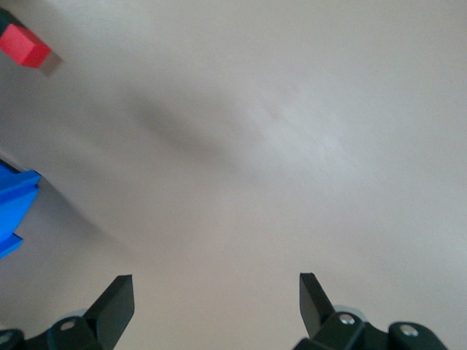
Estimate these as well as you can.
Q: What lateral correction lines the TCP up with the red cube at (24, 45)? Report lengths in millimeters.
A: Left by 260 mm.
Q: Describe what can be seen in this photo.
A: The photo shows a mostly empty, pale grey surface with soft shadows and reflections. A red block is partly in view at the upper left, with a blue object cut off by the left edge below it. Two black gripper fingers reach in from the bottom.
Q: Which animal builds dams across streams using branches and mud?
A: The beaver
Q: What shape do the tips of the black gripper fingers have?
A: They are angular and blocky, with flat faces and straight edges.
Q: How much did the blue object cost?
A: The photo doesn't show its price, so I can't tell.
